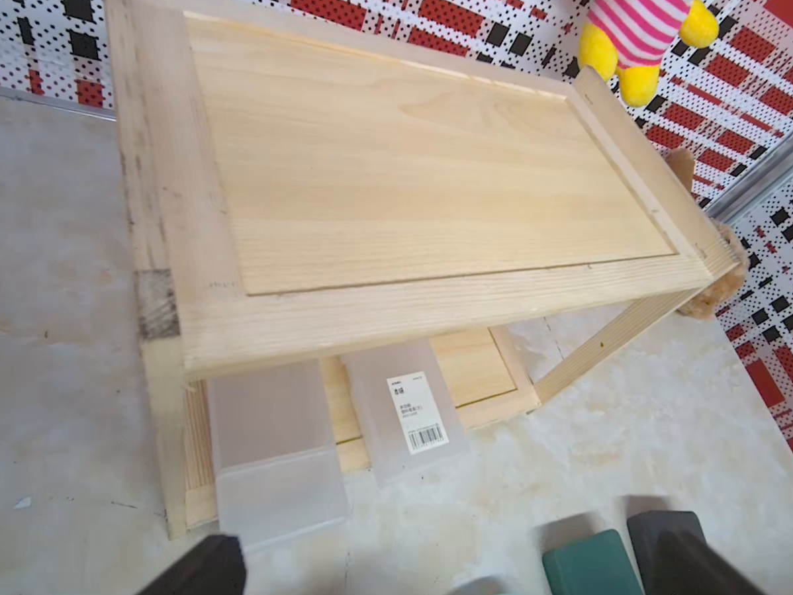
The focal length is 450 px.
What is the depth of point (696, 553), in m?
0.084
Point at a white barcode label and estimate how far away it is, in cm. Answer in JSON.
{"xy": [410, 388], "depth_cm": 34.2}
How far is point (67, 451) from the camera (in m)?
0.271
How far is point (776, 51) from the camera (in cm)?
56.1
